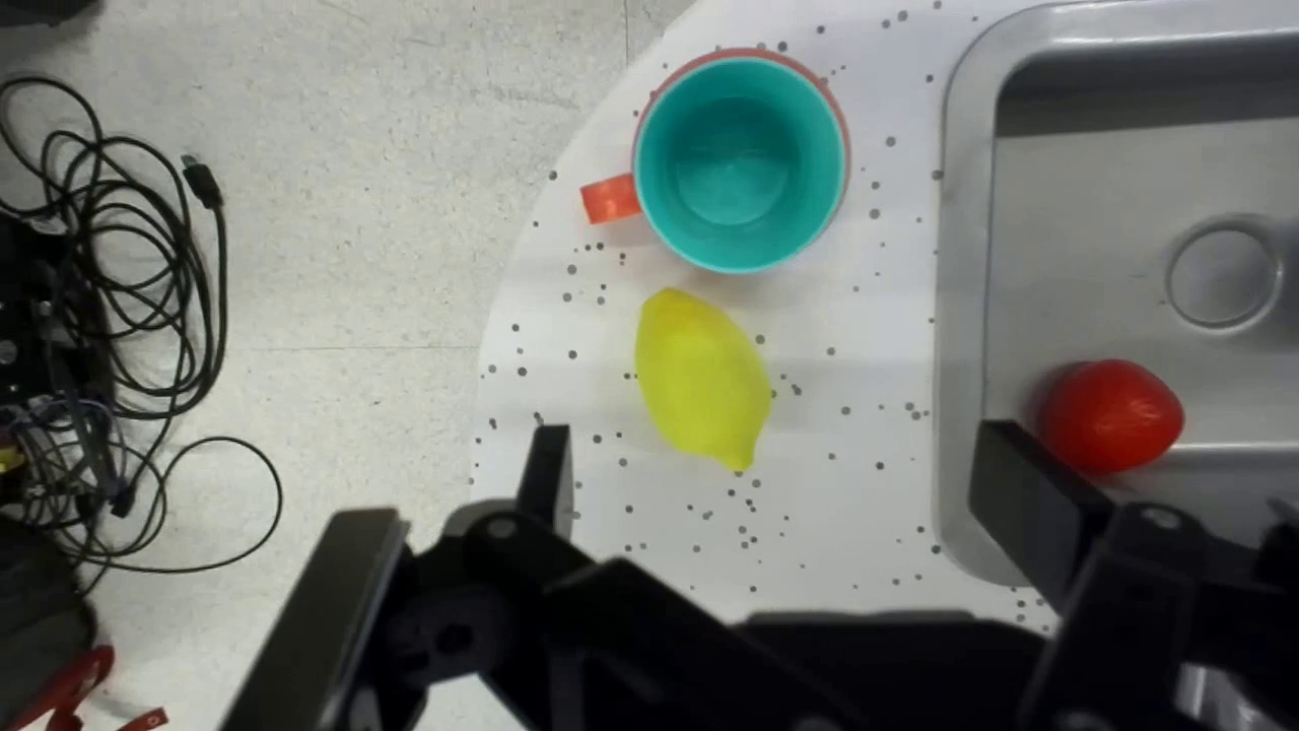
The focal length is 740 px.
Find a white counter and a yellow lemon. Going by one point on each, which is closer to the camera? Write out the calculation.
White counter: at (863, 497), depth ~ 25.8 cm
Yellow lemon: at (700, 380), depth ~ 22.1 cm
Comparison: 22.1 < 25.8
Answer: yellow lemon
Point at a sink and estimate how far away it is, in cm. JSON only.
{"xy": [963, 306], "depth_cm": 23.9}
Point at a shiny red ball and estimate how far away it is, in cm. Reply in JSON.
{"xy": [1111, 416], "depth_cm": 27.2}
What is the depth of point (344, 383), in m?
0.873
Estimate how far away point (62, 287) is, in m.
0.848
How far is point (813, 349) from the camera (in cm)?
25.0
